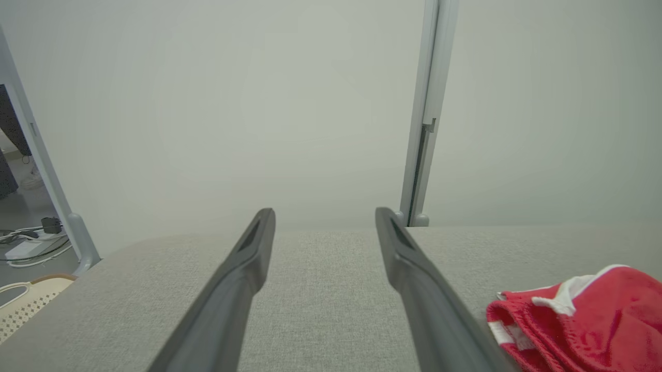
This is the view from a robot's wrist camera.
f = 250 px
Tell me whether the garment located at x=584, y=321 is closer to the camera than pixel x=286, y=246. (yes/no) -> Yes
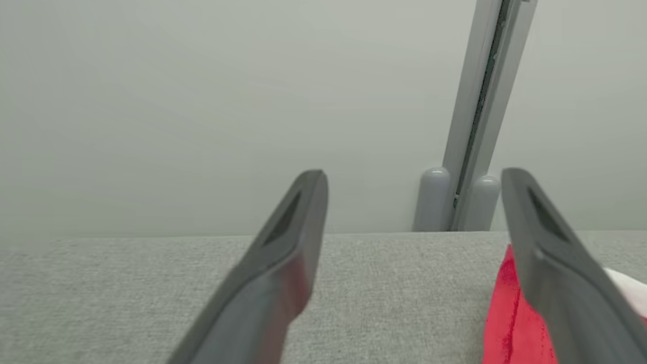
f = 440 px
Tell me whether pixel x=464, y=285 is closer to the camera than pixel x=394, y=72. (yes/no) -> Yes
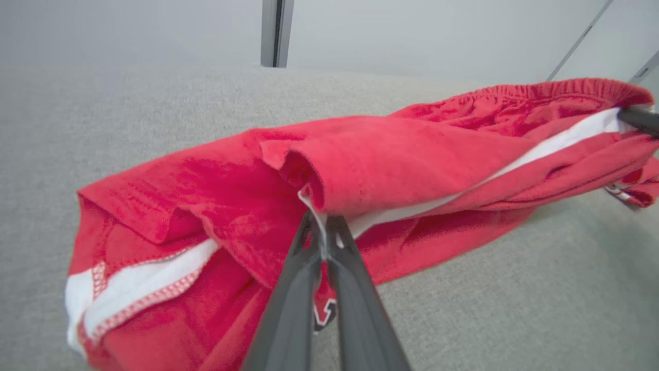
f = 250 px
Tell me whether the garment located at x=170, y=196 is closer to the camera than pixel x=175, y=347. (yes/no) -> No
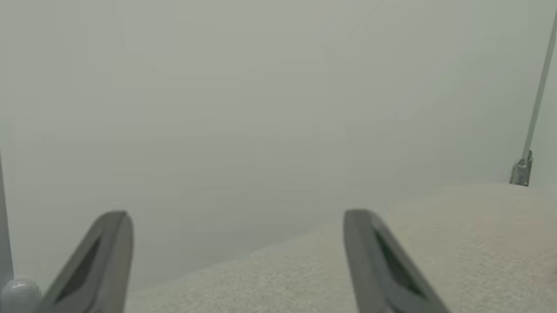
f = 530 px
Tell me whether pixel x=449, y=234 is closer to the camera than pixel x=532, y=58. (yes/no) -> Yes
